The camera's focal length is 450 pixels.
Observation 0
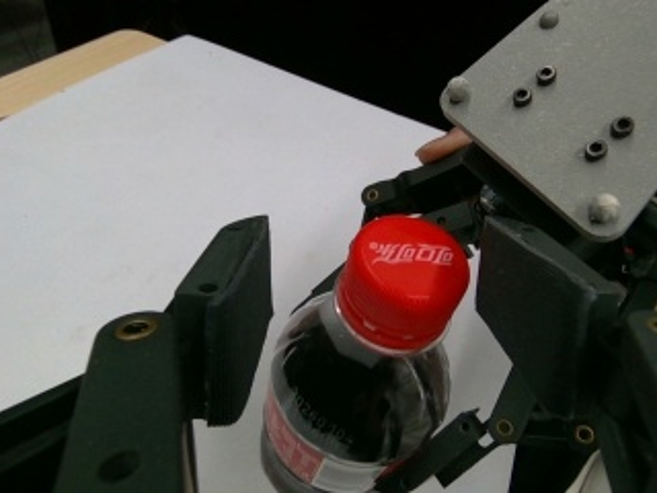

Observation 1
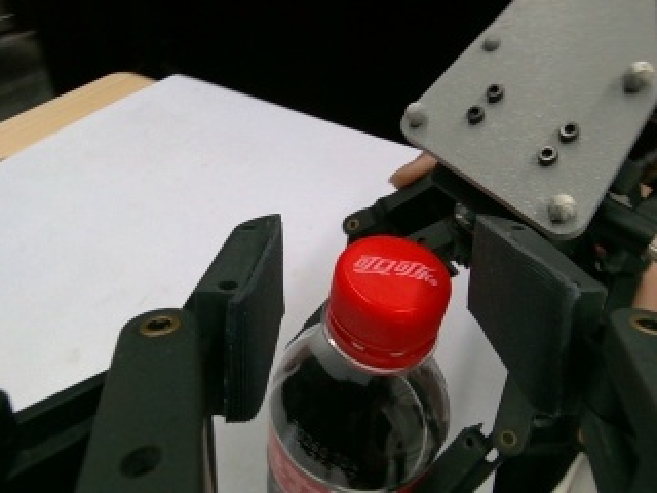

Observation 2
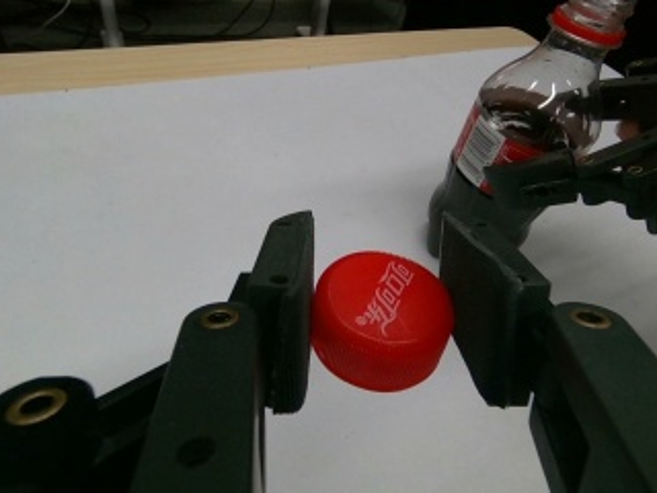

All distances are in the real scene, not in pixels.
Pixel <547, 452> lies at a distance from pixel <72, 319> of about 21.8cm.
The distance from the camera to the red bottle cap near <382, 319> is 9.0cm.
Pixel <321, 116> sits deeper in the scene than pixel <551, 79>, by 15.5cm.
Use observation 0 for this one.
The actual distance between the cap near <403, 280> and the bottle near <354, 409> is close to 4.6cm.
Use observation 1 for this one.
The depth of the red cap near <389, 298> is 11.0cm.
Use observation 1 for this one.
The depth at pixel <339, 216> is 43.1cm.
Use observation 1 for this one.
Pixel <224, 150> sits 48.6cm from the camera.
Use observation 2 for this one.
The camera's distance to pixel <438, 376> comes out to 23.1cm.
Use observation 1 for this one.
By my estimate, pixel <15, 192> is 40.6cm from the camera.
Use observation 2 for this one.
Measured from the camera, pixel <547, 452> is 7.0cm away.
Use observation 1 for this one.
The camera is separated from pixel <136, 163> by 45.3cm.
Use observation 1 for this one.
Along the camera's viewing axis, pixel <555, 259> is 8.1cm out.
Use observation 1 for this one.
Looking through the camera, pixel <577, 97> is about 11.1cm away.
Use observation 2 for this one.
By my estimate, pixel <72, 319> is 22.0cm from the camera.
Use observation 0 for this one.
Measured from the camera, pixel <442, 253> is 11.5cm away.
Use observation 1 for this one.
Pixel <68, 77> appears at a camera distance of 134.7cm.
